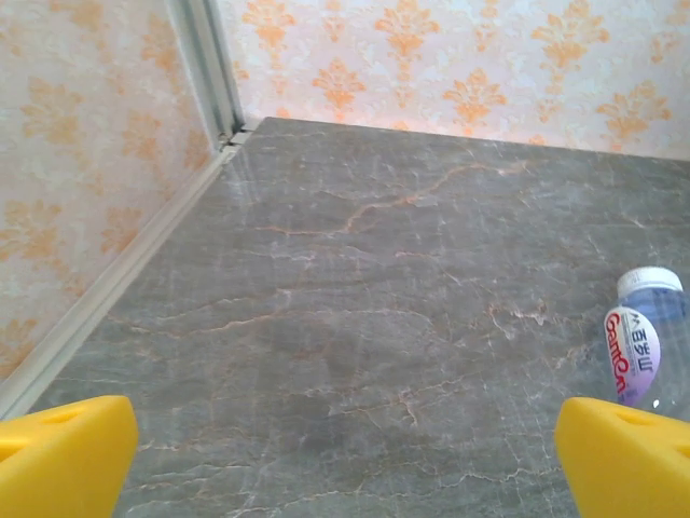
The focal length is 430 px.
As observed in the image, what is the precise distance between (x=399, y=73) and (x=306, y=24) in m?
0.106

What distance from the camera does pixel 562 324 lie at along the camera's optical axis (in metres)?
0.278

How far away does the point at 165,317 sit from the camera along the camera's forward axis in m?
0.304

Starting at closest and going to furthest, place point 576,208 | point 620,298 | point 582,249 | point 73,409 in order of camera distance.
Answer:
point 73,409, point 620,298, point 582,249, point 576,208

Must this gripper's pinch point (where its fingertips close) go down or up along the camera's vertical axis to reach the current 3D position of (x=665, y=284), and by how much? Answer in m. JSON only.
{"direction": "up", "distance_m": 0.021}

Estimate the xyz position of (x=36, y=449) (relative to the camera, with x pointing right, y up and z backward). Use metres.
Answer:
(-0.048, -0.030, -0.067)

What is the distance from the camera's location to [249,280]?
12.74 inches

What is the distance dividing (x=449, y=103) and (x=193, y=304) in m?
0.318

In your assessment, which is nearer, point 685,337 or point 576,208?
point 685,337

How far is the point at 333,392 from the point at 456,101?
0.322 m

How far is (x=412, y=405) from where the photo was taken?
248mm

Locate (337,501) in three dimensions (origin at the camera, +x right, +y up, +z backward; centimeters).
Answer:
(-0.1, -12.4, -21.6)

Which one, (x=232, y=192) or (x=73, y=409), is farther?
(x=232, y=192)

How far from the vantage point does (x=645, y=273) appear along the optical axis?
25.6 cm

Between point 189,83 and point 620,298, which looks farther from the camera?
point 189,83

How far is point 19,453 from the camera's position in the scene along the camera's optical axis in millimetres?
66

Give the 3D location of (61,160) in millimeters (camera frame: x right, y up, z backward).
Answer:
(-228, 82, -345)

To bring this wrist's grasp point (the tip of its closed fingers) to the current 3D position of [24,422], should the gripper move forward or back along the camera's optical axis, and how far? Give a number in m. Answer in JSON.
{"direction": "back", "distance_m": 0.017}

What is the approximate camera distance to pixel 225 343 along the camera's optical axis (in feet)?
0.936

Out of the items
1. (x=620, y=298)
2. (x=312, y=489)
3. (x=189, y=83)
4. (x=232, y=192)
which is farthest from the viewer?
(x=189, y=83)

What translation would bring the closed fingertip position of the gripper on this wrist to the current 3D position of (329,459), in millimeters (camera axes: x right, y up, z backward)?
(-7, -74, -137)

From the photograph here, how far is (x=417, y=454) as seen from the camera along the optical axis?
22.9cm

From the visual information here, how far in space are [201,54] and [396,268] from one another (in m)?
0.330

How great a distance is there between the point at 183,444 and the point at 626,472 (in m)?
0.229

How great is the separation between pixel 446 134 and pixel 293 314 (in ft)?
0.881

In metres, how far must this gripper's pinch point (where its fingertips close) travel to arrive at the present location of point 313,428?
0.162

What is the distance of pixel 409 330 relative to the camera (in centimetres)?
28.3
